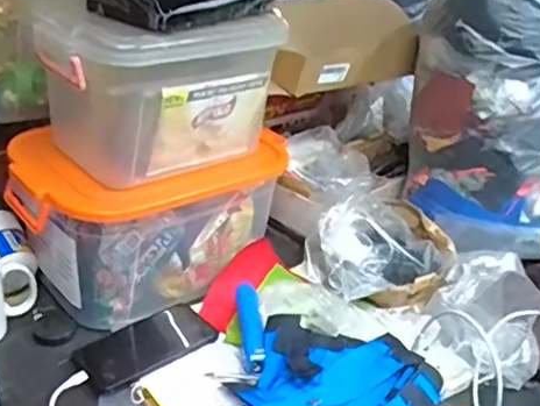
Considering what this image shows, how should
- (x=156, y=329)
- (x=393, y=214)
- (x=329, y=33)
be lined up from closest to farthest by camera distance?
(x=156, y=329) < (x=393, y=214) < (x=329, y=33)

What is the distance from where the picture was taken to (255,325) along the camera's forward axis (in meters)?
0.768

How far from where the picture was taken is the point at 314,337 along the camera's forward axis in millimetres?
737

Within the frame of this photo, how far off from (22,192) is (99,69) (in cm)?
19.6

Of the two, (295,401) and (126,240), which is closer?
(295,401)

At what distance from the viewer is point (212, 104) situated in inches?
29.63

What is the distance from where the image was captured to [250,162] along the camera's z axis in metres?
0.828

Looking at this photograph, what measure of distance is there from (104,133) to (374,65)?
0.429m

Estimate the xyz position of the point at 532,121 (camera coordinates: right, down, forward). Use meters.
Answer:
(0.341, -0.106, 0.871)

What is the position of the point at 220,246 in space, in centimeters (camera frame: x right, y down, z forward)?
(-6.5, 5.6, 83.9)

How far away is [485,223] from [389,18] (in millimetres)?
450

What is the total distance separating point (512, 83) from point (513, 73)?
0.039 ft

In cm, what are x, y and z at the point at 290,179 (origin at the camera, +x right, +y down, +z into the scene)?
(3.0, -3.5, 98.0)

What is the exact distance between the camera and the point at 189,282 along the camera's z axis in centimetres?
83.5

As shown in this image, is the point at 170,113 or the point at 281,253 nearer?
the point at 170,113

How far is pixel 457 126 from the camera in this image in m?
0.901

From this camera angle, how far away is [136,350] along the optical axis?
81.5 centimetres

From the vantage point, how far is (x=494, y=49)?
85.6 centimetres

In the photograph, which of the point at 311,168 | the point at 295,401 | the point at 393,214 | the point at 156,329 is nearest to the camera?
the point at 295,401

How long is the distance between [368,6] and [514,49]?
0.364 meters

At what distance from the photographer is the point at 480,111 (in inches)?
34.75

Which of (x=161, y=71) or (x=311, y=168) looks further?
(x=311, y=168)

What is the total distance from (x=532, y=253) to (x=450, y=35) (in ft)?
1.083
